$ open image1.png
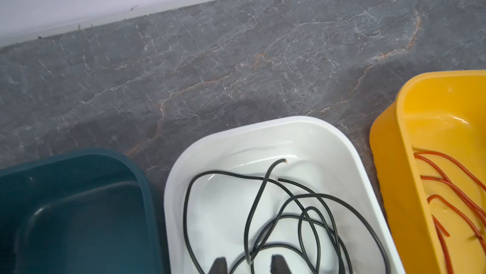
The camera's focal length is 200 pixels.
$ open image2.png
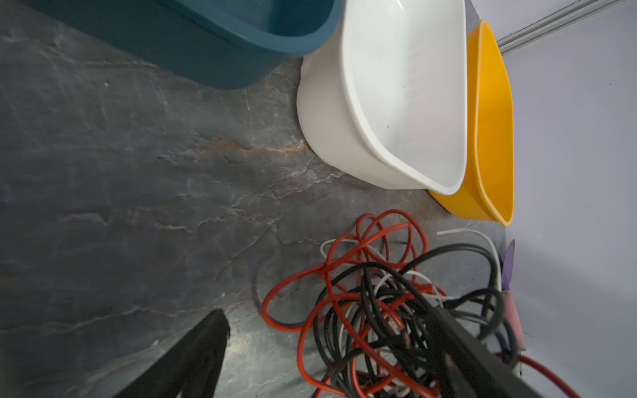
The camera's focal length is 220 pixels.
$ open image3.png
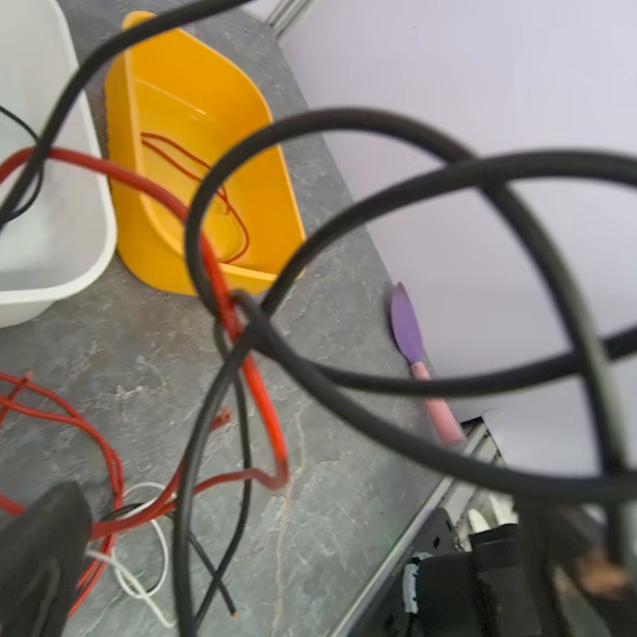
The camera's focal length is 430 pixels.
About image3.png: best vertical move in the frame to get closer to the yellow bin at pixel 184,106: up
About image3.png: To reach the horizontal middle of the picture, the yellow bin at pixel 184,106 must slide right.
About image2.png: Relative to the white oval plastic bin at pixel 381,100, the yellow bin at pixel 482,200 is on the right in the image.
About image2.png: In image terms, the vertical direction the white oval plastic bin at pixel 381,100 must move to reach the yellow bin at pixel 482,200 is down.
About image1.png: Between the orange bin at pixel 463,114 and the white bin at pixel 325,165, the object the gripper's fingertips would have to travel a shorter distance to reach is the white bin.
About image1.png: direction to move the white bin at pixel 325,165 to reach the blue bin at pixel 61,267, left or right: left
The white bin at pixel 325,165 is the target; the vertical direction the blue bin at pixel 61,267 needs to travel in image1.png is up.
